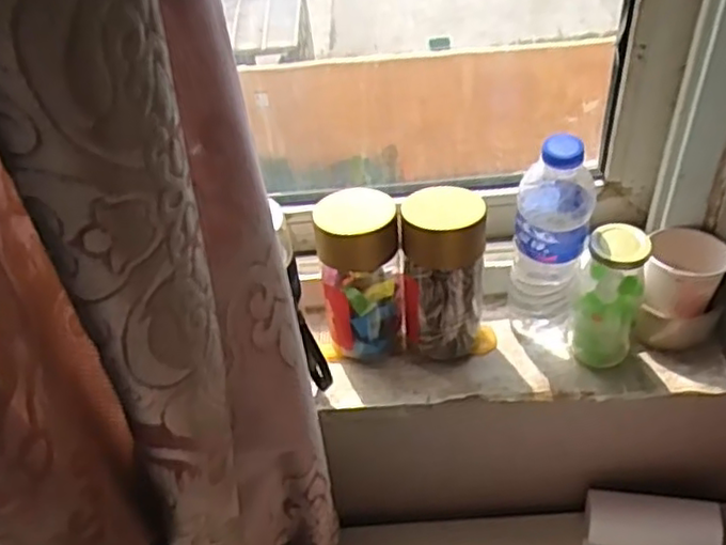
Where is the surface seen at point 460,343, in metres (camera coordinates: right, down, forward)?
(0.090, 0.065, 0.659)

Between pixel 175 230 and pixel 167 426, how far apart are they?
12.9cm

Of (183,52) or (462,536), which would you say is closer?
(183,52)

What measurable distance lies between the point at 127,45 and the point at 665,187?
1.773ft

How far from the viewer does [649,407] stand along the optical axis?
650 millimetres

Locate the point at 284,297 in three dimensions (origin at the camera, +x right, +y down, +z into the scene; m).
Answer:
(-0.048, 0.015, 0.441)

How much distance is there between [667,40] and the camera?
59.8 cm

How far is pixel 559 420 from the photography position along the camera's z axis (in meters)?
0.653

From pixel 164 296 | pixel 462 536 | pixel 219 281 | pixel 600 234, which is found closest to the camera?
pixel 164 296

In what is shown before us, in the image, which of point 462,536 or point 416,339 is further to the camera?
point 462,536

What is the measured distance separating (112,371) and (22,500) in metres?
0.185

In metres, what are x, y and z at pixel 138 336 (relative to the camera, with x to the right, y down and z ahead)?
(-0.107, 0.030, 0.340)

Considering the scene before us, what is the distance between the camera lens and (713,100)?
58.6 cm

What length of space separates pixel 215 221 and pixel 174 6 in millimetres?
107

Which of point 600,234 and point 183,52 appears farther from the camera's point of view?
point 600,234

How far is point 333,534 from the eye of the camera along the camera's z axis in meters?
0.694

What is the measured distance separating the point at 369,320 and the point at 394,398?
0.245ft

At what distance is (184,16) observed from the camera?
31.7cm

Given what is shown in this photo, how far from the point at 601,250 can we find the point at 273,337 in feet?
0.966

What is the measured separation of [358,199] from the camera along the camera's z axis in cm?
63.0

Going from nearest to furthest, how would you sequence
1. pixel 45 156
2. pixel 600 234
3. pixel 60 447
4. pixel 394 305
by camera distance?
pixel 45 156 < pixel 60 447 < pixel 600 234 < pixel 394 305

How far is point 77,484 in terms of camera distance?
52.8cm

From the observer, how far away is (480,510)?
74.6 cm
